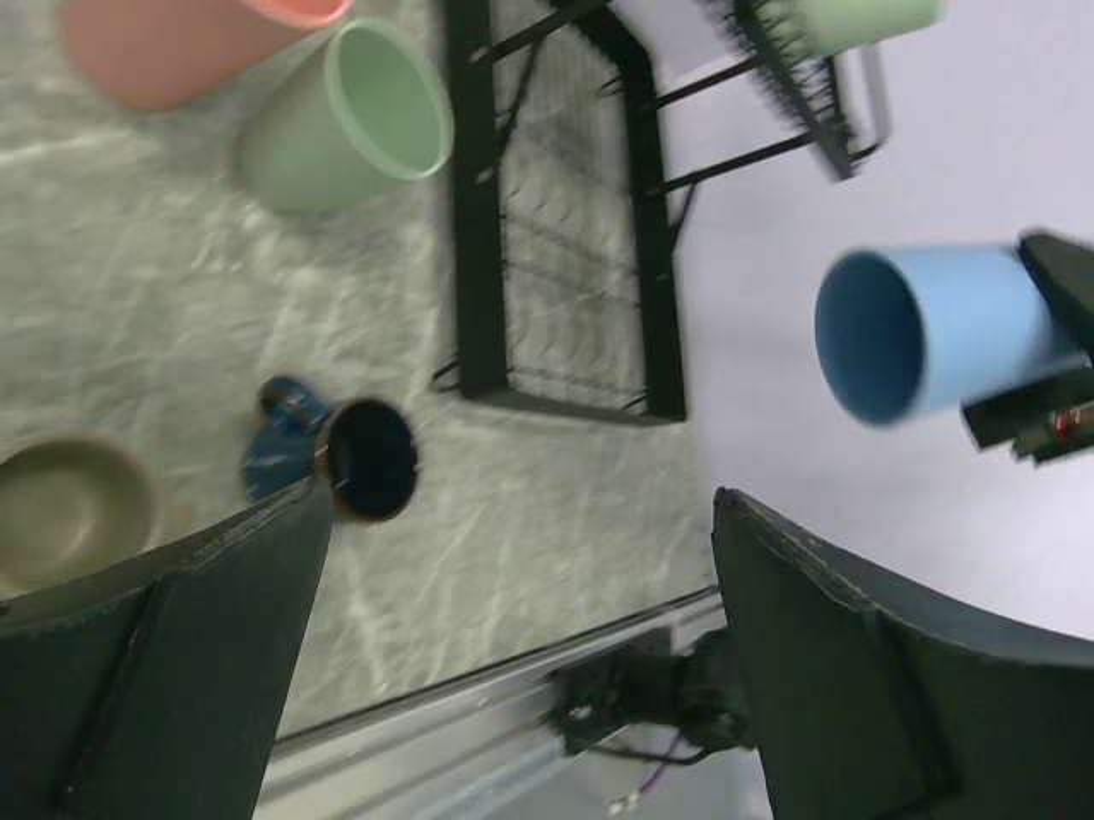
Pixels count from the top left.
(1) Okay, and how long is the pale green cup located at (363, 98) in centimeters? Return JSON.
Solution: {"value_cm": 12.1}
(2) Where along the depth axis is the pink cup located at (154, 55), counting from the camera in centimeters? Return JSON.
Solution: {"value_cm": 29.1}
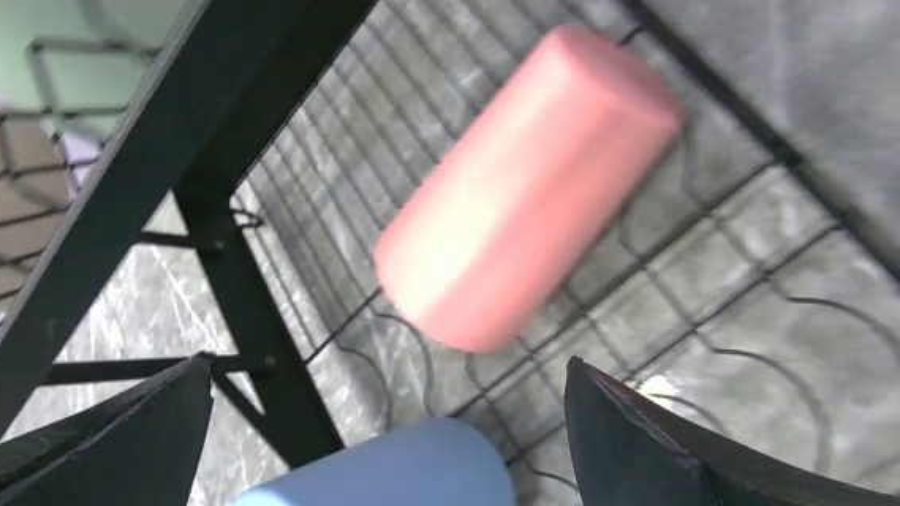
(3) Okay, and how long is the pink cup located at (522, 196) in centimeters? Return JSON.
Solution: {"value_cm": 14.2}
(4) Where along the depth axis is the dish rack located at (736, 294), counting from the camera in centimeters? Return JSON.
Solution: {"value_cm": 28.0}
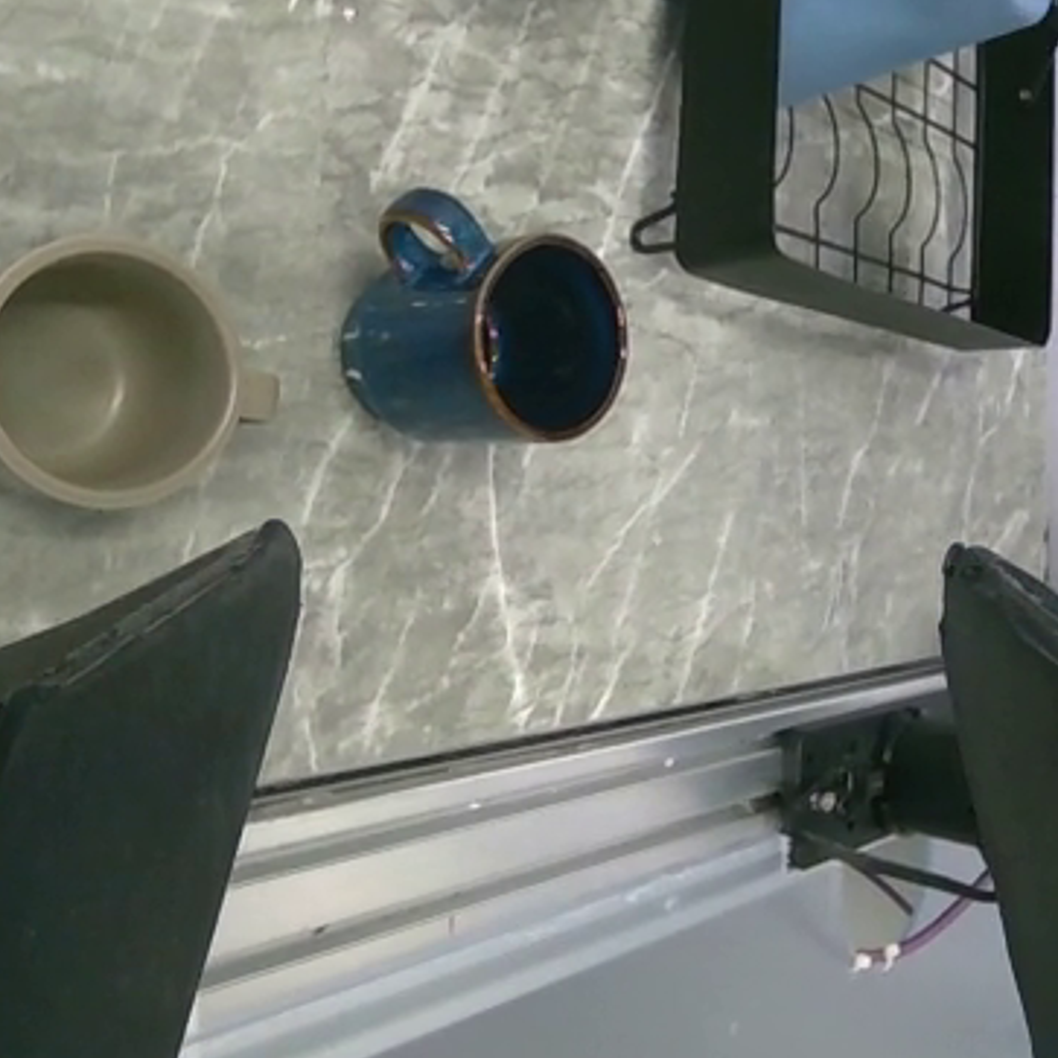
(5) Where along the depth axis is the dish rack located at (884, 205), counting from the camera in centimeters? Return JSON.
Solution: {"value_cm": 65.1}
